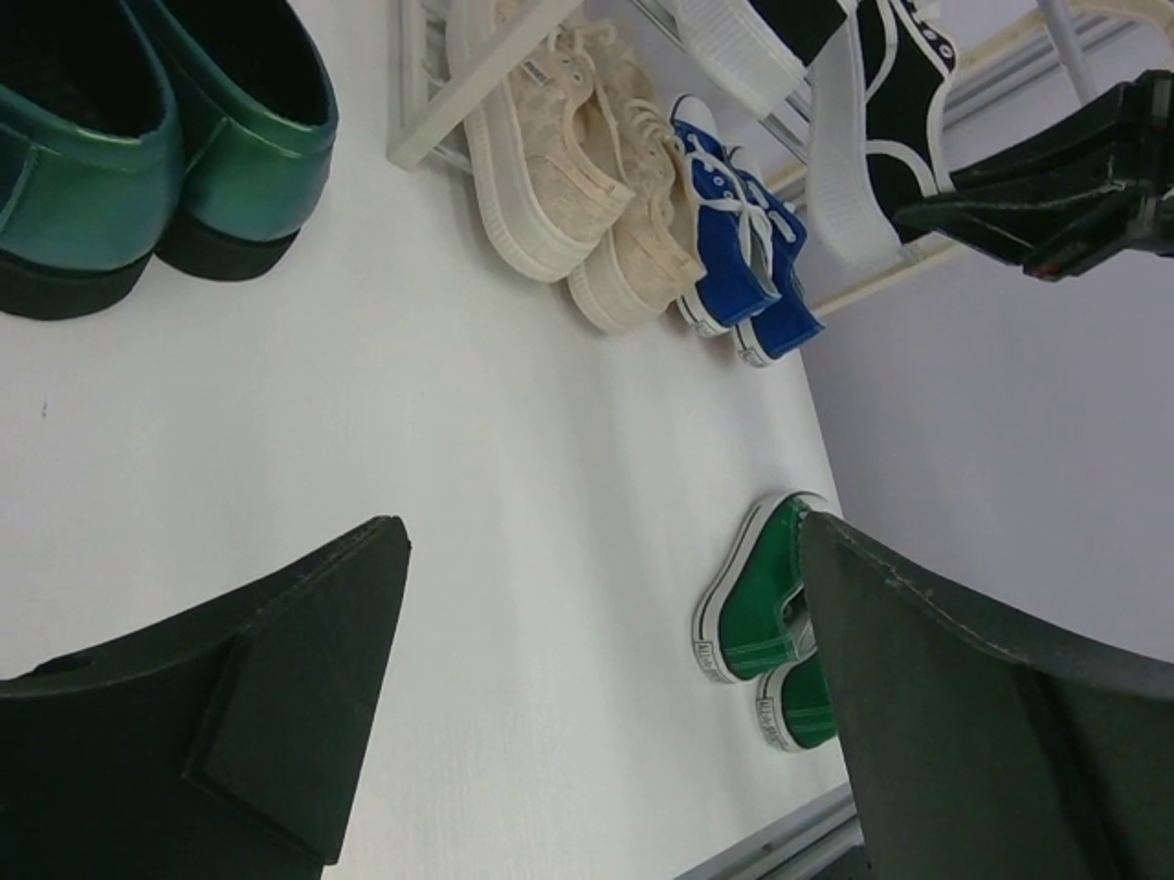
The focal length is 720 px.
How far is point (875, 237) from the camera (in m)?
0.433
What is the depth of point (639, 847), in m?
0.446
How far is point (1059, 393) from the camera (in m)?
0.737
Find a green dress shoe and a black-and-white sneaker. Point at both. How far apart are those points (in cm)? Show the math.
Green dress shoe: pixel (92, 142), depth ≈ 23.9 cm
Black-and-white sneaker: pixel (883, 77), depth ≈ 42.3 cm
Offset across the image ≈ 36.0 cm
Depth offset = 42.3 − 23.9 = 18.4 cm
Distance = √(offset across the image² + depth offset²) = √(36.0² + 18.4²) = 40.4 cm
